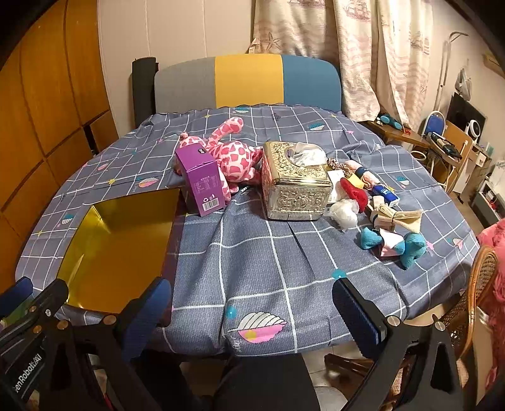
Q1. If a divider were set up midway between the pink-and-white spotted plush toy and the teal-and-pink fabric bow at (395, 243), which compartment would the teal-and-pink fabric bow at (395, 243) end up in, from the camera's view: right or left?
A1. right

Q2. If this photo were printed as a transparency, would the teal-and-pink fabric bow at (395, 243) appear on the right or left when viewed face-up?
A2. right

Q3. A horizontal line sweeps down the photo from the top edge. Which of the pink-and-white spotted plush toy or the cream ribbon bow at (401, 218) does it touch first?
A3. the pink-and-white spotted plush toy

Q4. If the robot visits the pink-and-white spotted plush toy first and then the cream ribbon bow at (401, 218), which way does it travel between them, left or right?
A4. right

